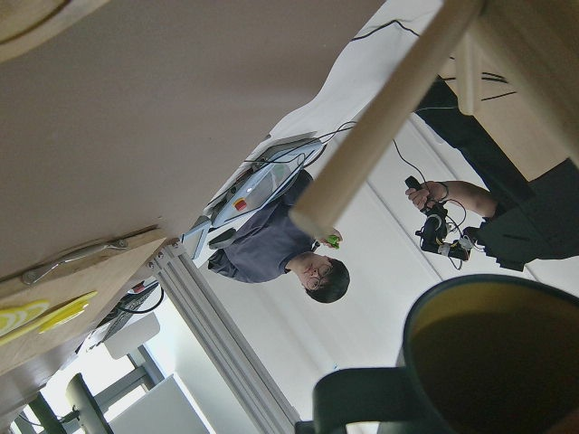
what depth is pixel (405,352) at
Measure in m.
0.13 meters

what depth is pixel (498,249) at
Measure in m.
0.97 meters

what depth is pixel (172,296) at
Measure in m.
0.64 meters

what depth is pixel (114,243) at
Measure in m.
0.48 meters

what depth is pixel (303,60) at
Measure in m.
0.39 meters

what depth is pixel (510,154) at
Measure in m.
0.91 meters

